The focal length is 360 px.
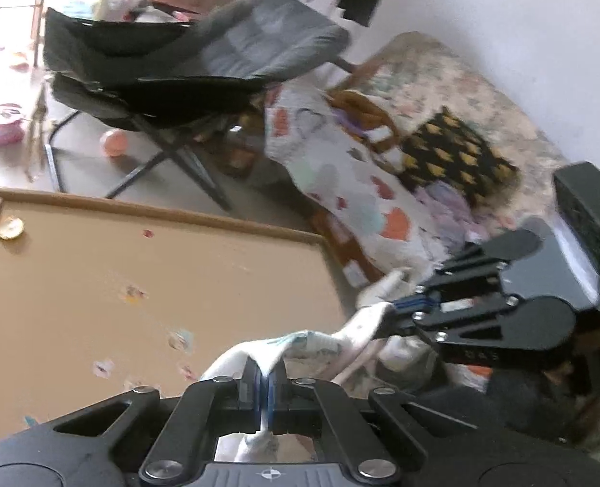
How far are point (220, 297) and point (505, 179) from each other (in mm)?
1190

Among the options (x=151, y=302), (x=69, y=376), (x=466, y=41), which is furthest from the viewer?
(x=466, y=41)

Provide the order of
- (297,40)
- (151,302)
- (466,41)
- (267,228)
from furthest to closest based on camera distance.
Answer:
1. (466,41)
2. (297,40)
3. (267,228)
4. (151,302)

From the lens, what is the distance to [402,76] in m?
1.422

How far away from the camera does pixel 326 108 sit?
1.273 metres

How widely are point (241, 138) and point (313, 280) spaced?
3.136 feet

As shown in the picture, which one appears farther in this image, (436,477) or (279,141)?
(279,141)

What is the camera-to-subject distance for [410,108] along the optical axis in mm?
1407

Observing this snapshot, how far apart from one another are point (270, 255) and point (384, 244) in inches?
22.00

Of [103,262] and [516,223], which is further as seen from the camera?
[516,223]

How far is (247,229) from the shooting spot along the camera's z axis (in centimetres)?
52.7

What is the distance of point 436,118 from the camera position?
1.282 m

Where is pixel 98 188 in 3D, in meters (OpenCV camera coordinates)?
(-0.623, -0.184, 0.999)

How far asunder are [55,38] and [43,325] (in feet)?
2.980

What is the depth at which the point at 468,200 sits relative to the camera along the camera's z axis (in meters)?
1.209

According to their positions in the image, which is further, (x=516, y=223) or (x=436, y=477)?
(x=516, y=223)

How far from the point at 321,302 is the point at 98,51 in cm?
97.9

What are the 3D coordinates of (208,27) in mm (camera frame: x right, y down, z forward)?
(-289, -734, 1032)

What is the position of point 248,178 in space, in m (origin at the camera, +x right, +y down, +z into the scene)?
(-0.206, -0.266, 1.443)

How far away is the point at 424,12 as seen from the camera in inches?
59.45

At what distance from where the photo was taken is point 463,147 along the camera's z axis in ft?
4.001

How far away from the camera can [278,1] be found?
1.018 meters

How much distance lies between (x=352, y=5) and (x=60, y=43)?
1171mm
